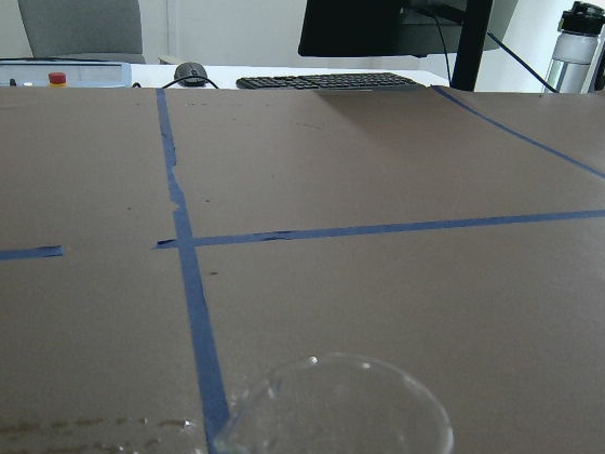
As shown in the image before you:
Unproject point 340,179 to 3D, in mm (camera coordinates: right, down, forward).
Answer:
(33, -40, 429)

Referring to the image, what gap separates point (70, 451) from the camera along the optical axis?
0.580ft

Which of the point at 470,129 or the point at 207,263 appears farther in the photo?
the point at 470,129

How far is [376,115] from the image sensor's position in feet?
2.04

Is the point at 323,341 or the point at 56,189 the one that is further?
the point at 56,189

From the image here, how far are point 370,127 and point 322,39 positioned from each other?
0.23 m

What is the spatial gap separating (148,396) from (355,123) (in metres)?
0.44

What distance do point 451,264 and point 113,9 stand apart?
1.99 meters

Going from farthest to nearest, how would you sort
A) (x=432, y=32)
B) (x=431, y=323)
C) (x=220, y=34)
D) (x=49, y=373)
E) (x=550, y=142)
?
(x=220, y=34)
(x=432, y=32)
(x=550, y=142)
(x=431, y=323)
(x=49, y=373)

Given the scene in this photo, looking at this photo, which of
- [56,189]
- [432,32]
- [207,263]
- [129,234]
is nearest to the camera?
[207,263]

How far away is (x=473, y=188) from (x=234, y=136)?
0.23m

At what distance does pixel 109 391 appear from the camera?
0.664 feet

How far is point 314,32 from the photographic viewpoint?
72.5cm

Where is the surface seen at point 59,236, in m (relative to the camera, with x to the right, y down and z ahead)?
(-0.151, 0.006, 0.307)

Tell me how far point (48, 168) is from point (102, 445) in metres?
0.28

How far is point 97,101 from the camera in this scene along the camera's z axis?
577 mm

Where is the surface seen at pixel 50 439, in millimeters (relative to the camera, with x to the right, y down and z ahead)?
(-93, 78, 180)

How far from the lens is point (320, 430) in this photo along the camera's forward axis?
18.4cm

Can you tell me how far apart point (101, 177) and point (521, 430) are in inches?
13.06

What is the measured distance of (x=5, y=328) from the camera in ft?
0.76

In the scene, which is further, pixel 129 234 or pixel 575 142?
pixel 575 142

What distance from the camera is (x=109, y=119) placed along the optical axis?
0.52 m

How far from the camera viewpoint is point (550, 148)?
0.56 metres
